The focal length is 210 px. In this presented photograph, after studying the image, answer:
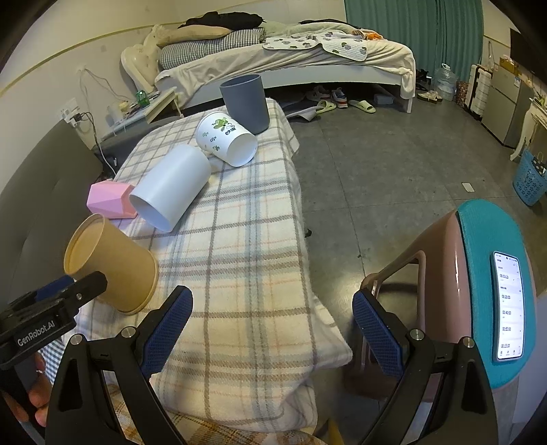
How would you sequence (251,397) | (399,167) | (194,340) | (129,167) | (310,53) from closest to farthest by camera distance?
(251,397) < (194,340) < (129,167) < (399,167) < (310,53)

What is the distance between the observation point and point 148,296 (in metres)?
0.192

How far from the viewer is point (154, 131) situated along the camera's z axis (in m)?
0.485

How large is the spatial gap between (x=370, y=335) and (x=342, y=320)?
0.607 metres

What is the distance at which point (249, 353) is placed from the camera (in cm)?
15.2

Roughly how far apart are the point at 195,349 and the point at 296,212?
0.568ft

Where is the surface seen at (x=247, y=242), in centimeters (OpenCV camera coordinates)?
(-2.7, 1.3, 21.6)

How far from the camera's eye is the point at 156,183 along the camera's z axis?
0.206 m

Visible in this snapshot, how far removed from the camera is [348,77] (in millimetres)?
1128

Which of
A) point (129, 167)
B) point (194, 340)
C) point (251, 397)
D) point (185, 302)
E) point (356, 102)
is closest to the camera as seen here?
point (185, 302)

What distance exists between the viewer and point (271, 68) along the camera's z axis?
1.123 meters

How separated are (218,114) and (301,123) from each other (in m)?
1.212

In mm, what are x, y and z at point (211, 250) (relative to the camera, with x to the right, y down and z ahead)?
(-66, 22, 218)

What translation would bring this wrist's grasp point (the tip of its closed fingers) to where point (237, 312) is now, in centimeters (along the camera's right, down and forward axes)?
(-3.2, 3.6, 4.5)

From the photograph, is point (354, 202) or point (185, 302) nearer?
point (185, 302)

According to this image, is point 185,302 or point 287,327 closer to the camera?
point 185,302

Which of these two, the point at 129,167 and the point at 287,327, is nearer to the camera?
the point at 287,327

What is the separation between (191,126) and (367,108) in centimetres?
143.4

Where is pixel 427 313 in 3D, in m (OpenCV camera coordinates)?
(0.222, 0.120, 0.226)

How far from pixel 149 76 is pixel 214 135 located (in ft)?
5.222

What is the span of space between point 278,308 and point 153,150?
0.449 meters

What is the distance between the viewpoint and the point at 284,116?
1.372 ft

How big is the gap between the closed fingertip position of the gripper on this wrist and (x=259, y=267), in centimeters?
6.9

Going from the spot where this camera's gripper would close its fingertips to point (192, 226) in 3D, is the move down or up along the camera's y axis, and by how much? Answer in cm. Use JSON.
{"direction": "up", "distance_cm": 4.0}

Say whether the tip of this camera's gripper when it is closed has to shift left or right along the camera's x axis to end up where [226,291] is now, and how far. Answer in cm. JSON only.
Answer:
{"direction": "left", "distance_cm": 4.4}

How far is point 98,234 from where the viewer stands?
5.86 inches

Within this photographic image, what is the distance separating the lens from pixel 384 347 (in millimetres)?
68
